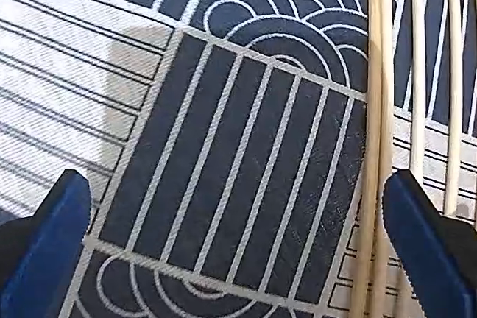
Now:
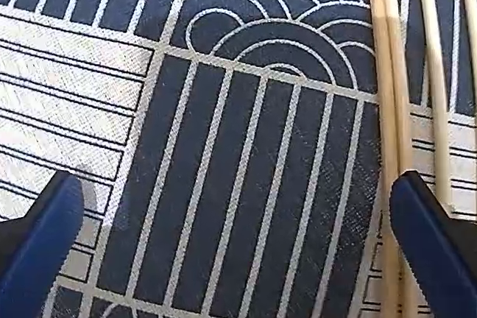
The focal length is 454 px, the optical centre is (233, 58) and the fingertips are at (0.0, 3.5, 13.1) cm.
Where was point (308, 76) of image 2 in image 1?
[307, 70]
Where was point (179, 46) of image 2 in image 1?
[197, 28]
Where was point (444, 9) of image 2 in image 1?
[431, 27]
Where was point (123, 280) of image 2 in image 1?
[125, 235]
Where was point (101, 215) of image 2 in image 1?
[111, 172]
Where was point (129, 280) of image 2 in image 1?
[131, 235]
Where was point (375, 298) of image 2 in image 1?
[348, 274]
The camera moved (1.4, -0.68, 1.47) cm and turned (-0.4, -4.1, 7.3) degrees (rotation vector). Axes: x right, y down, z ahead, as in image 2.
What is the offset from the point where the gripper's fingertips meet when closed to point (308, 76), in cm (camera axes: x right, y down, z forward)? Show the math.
In image 1: (307, 70)
Lens distortion: small
Corrected for the turn = (307, 70) rotated by (0.4, 4.1, -7.3) degrees = (341, 55)
Disparity in x = 341 - 308 = 33 px
Pixels from centre = 341 - 233 = 108 px
Depth = (focal length × move right - pixels from centre × move ahead) / disparity = (454 × 1.4 - 108 × 1.47) / 33 = (635.6 - 158.76) / 33 = 476.84 / 33 = 14.4 cm
Right of the camera = (x - centre x) × depth / focal length = (308 - 233) × 14.4 / 454 = 2.4 cm
Down from the camera = (y - centre y) × depth / focal length = (76 - 58) × 14.4 / 454 = 0.6 cm
Offset = (right, down, depth) - fingertips = (2.4, 0.6, 14.4) - (0.0, 3.5, 13.1) = (2.4, -2.9, 1.3) cm
Between the fingers? no
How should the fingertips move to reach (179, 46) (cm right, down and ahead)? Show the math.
In image 1: (197, 28)
Lens distortion: small
Corrected for the turn = (197, 28) rotated by (0.4, 4.1, -7.3) degrees = (226, 28)
Disparity in x = 226 - 179 = 47 px
Pixels from centre = 226 - 233 = -7 px
Depth = (focal length × move right - pixels from centre × move ahead) / disparity = (454 × 1.4 - (-7) × 1.47) / 47 = (635.6 - (-10.29)) / 47 = 645.89 / 47 = 13.7 cm
Right of the camera = (x - centre x) × depth / focal length = (179 - 233) × 13.7 / 454 = -1.6 cm
Down from the camera = (y - centre y) × depth / focal length = (46 - 58) × 13.7 / 454 = -0.4 cm
Offset = (right, down, depth) - fingertips = (-1.6, -0.4, 13.7) - (0.0, 3.5, 13.1) = (-1.6, -3.9, 0.6) cm
Between the fingers? no
